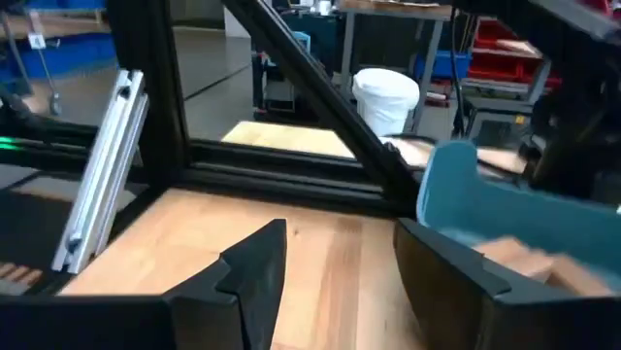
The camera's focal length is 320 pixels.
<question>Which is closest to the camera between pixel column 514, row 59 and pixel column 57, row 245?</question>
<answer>pixel column 57, row 245</answer>
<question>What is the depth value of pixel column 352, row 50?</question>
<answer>212 centimetres</answer>
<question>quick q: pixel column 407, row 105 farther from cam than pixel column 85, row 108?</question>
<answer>no</answer>
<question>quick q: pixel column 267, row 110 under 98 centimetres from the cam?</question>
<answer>no</answer>
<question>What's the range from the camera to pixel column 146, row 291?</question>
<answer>19 centimetres</answer>
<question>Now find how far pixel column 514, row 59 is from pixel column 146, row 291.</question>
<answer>362 centimetres</answer>
